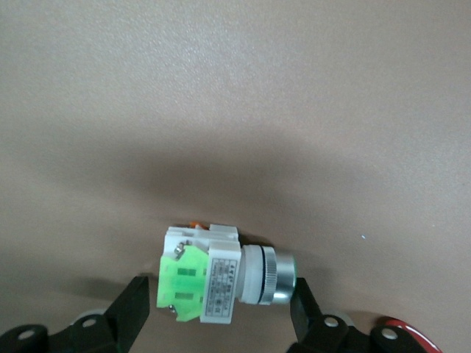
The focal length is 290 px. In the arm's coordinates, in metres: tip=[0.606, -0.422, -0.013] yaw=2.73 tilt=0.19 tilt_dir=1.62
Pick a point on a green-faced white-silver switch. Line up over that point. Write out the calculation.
Green-faced white-silver switch: pixel (213, 283)
Where the gripper would land: (219, 287)
Offset right in the image ~ -0.003 m
Offset up in the image ~ 0.026 m
Image right, in the arm's axes = (cos(yaw), sin(yaw)) = (cos(2.73), sin(2.73)) = (-0.916, 0.400)
Image up, in the arm's axes = (-sin(yaw), cos(yaw)) = (-0.400, -0.916)
Move = offset right * image right + offset up * image up = -0.003 * (-0.916, 0.400) + 0.026 * (-0.400, -0.916) = (-0.008, -0.025) m
Goal = tip + move = (0.606, -0.422) + (-0.008, -0.025) = (0.598, -0.447) m
Distance to move = sqrt((-0.008)**2 + (-0.025)**2) = 0.026 m
Lined up before moving (within 0.02 m)? 0.026 >= 0.02, so no
